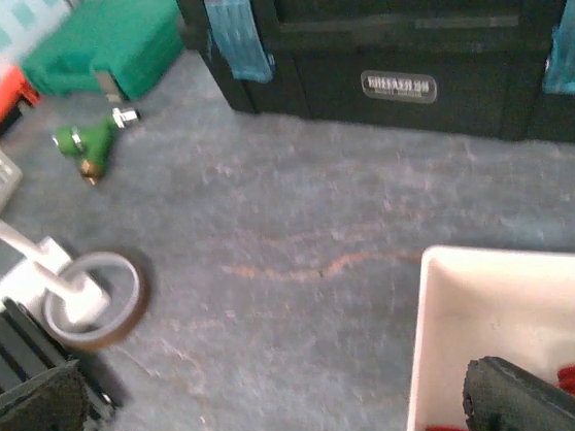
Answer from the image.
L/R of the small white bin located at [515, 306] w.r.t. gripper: right
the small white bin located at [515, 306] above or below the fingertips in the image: above
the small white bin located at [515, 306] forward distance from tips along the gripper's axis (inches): 5
